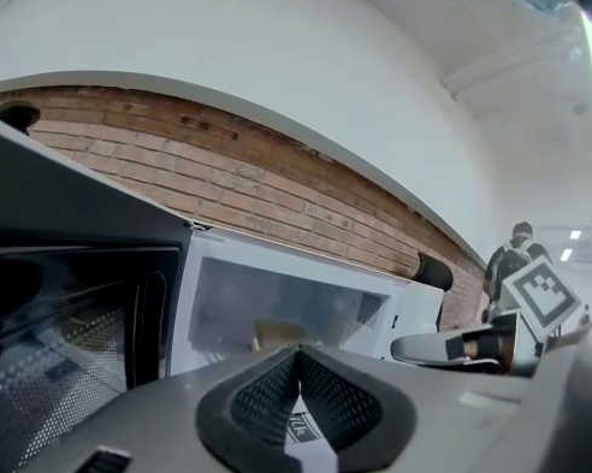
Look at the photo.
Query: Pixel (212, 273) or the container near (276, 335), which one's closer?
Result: It looks like the container near (276, 335) is nearer.
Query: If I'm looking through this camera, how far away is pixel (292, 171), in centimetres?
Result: It's roughly 68.9cm from the lens.
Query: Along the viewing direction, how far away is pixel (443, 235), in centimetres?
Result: 113.6cm, roughly.
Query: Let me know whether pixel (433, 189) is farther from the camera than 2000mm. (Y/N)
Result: N
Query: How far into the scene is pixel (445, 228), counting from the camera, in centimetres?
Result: Estimated at 99.7cm.
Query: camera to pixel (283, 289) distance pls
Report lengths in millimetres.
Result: 461mm from the camera.
